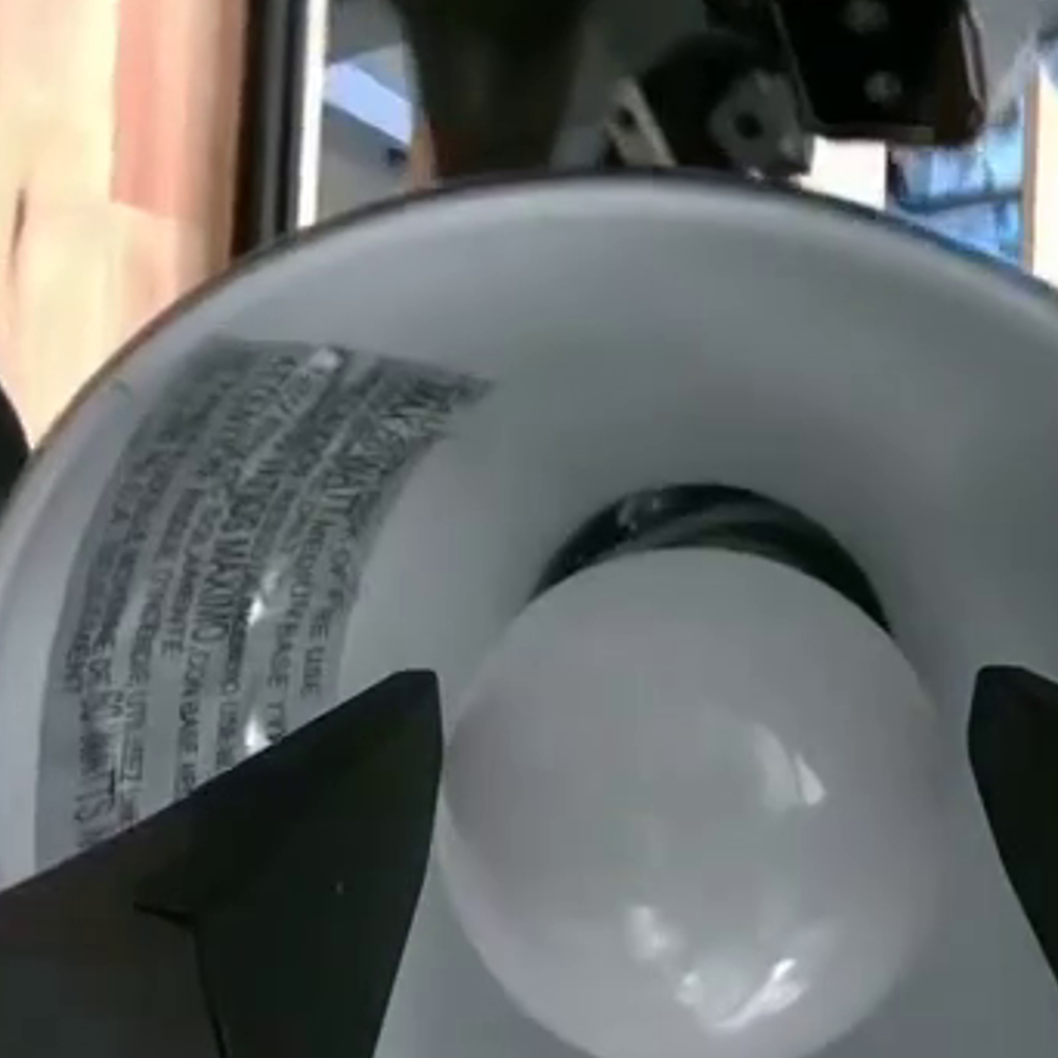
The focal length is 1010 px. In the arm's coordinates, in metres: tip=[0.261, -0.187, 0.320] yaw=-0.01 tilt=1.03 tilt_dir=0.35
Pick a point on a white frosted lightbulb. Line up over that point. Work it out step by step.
White frosted lightbulb: pixel (694, 784)
Where the gripper would land: (717, 707)
Gap right in the picture ~ -0.008 m
Gap up in the picture ~ -0.006 m
Picture right, in the arm's axes = (cos(yaw), sin(yaw)) = (cos(-0.01), sin(-0.01)) = (1.000, -0.010)
Picture up, in the arm's axes = (-sin(yaw), cos(yaw)) = (0.010, 1.000)
Move = gap right * picture right + gap up * picture up = -0.008 * (1.000, -0.010) + (-0.006) * (0.010, 1.000) = (-0.008, -0.006) m
Goal = tip + move = (0.261, -0.187) + (-0.008, -0.006) = (0.253, -0.193) m
Length of the move = sqrt((-0.008)**2 + (-0.006)**2) = 0.010 m
Already lined up (within 0.02 m)? 0.010 < 0.02, so yes
